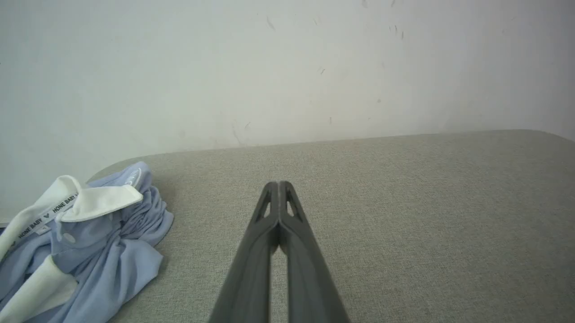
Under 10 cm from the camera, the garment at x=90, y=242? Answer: nope
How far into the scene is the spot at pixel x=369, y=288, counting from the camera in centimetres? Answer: 21.1 cm
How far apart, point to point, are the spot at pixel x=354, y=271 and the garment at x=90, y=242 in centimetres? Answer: 26.1 cm
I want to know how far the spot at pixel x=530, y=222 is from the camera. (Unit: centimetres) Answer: 25.9 cm
